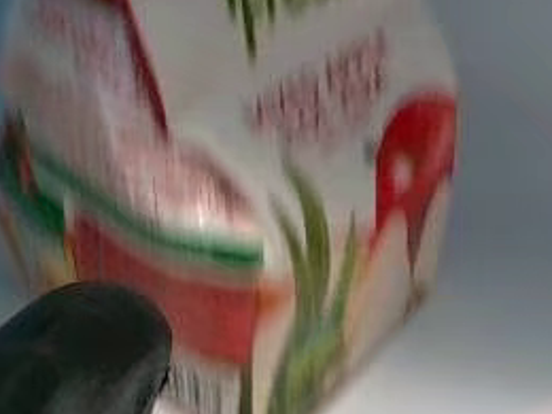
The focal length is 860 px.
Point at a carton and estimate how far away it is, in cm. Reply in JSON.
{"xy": [230, 179], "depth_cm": 12.3}
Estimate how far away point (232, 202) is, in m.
0.124
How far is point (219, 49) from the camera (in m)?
0.121
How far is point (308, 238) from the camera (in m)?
0.135
